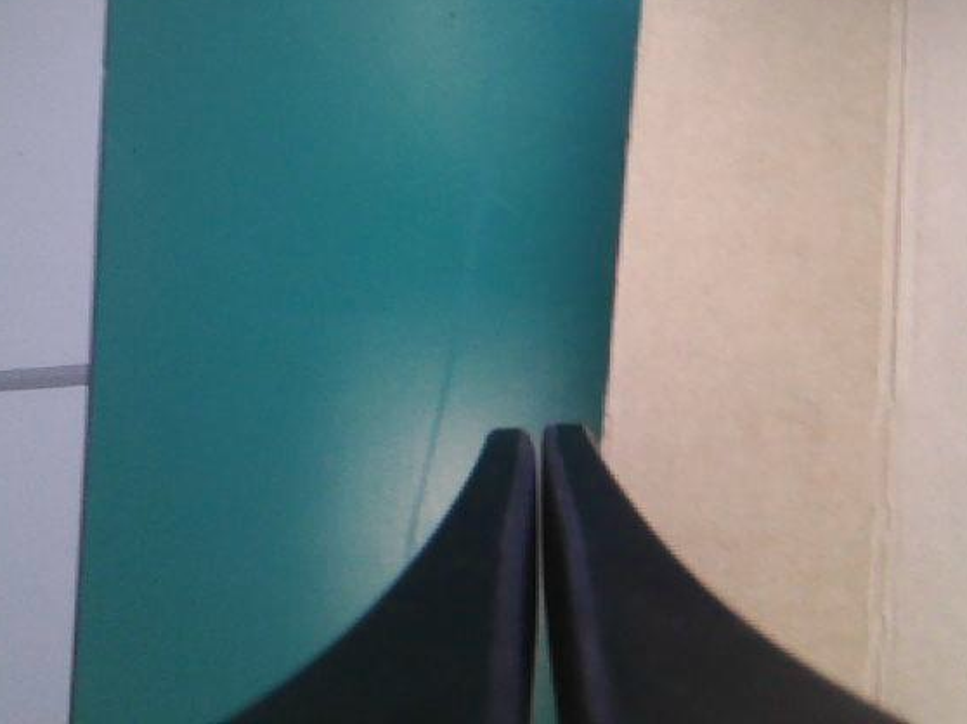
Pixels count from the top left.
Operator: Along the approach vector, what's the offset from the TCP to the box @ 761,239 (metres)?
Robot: 0.159 m from the fingertips.
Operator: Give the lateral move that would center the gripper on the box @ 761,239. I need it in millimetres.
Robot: That's 75 mm to the right.
